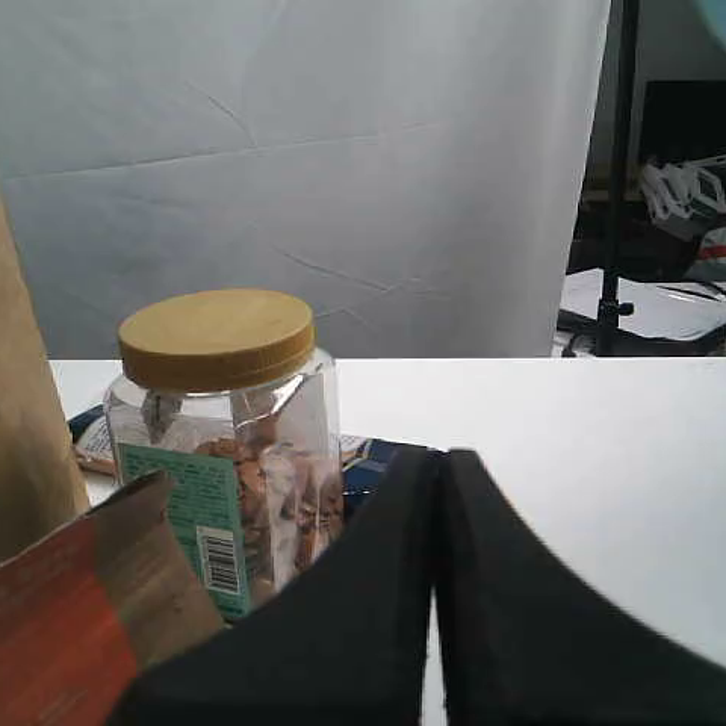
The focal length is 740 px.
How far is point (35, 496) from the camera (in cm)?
39.4
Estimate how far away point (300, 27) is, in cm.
93.2
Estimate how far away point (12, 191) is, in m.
0.979
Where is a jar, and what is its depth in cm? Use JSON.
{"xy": [223, 400], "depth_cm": 35.2}
